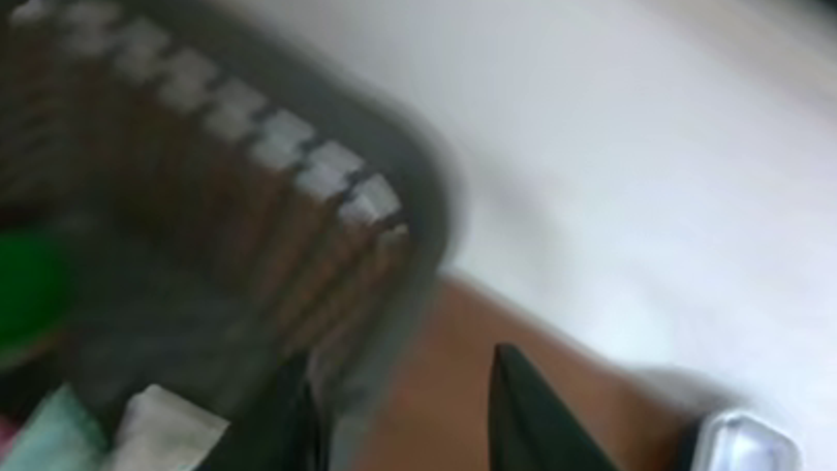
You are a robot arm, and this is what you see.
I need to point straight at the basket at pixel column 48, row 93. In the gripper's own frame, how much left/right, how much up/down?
24.4 cm to the left / 9.5 cm down
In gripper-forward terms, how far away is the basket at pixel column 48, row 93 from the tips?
34.6 cm
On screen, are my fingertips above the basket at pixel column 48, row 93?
No
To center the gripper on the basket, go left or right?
Left
